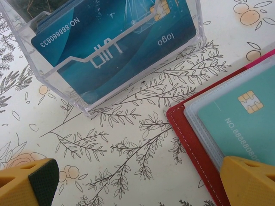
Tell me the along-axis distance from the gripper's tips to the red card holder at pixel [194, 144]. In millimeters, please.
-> 17 mm
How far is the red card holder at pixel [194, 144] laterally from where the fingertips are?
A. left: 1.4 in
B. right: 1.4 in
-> B.
